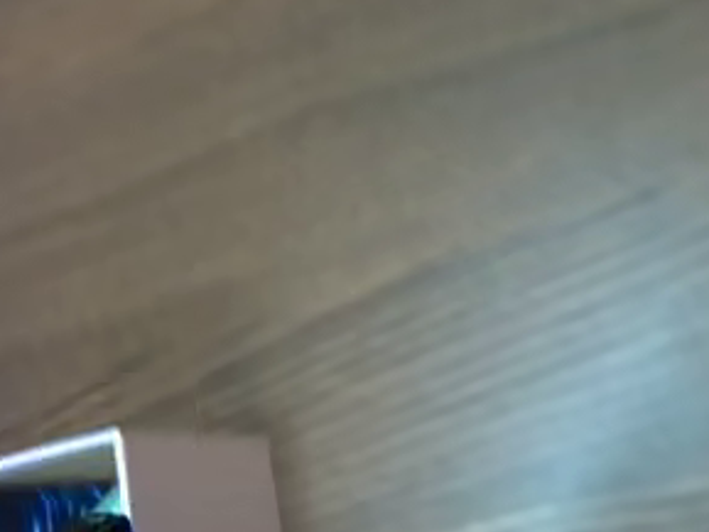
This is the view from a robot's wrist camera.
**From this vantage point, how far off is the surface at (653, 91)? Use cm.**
34.8 centimeters

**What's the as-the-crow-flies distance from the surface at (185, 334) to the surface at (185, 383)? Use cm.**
2.4 centimeters

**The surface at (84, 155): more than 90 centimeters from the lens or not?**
No

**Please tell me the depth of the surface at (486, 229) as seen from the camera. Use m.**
0.364 meters

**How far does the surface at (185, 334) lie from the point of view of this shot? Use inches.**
16.3 inches

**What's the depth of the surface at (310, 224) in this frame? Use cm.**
40.1 centimeters

